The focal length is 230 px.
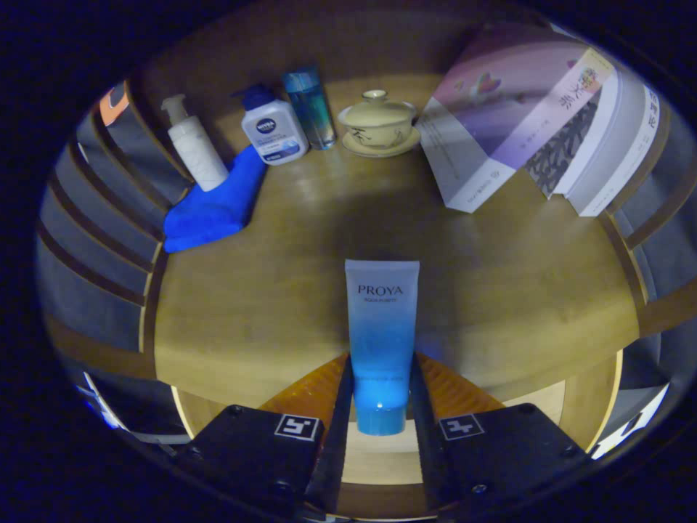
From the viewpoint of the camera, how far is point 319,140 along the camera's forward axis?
0.833 feet

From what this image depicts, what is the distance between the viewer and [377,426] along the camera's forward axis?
99 millimetres

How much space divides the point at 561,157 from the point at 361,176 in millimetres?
205

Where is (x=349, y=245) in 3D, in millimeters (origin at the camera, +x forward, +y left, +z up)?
(189, -1, 14)

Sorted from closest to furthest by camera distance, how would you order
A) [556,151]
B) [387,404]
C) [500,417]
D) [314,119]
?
[500,417]
[387,404]
[556,151]
[314,119]

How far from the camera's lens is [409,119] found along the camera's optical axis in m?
0.185

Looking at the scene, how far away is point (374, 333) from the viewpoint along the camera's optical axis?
0.115m

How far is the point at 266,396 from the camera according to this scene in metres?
0.144

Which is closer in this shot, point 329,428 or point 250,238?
point 329,428

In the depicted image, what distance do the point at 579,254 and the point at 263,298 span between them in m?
0.285

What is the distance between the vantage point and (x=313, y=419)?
65mm

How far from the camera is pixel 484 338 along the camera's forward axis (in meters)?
0.130

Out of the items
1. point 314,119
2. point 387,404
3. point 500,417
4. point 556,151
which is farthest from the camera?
point 314,119

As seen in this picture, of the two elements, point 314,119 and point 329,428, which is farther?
point 314,119

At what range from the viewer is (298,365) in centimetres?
15.2

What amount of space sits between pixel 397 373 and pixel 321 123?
292mm

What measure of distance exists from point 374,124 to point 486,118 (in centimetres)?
10.6

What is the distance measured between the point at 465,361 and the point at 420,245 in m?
0.105

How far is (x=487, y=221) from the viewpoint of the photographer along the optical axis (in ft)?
0.559

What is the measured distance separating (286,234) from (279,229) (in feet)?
0.040

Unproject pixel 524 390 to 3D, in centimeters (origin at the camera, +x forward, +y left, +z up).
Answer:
(10.2, -11.8, -10.5)

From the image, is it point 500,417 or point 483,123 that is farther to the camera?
point 483,123

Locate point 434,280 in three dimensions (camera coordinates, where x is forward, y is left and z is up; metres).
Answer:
(0.159, -0.061, -0.016)
